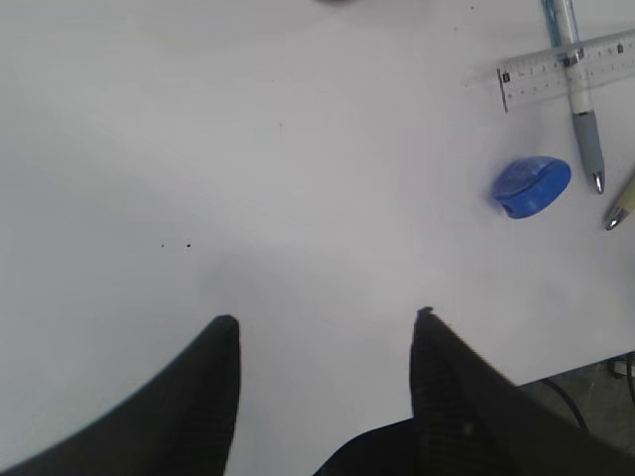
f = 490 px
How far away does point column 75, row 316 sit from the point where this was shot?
About 25cm

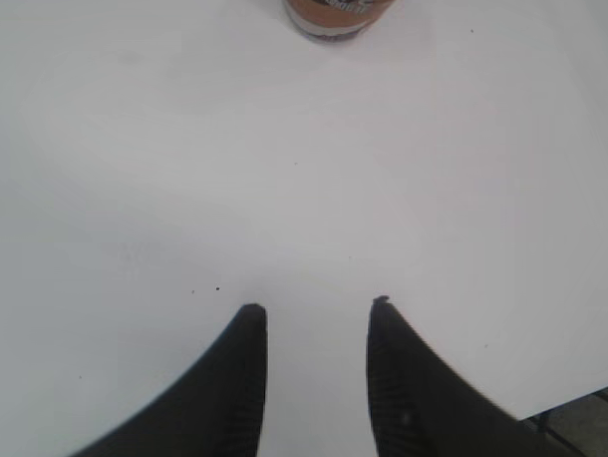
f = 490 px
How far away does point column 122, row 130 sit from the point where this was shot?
About 25cm

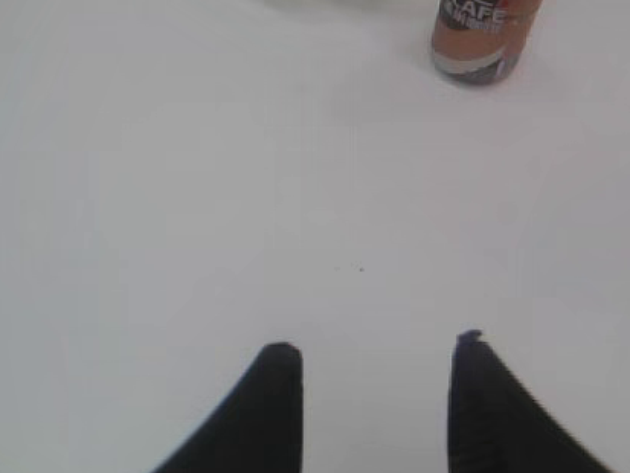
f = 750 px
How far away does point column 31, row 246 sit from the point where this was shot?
About 39cm

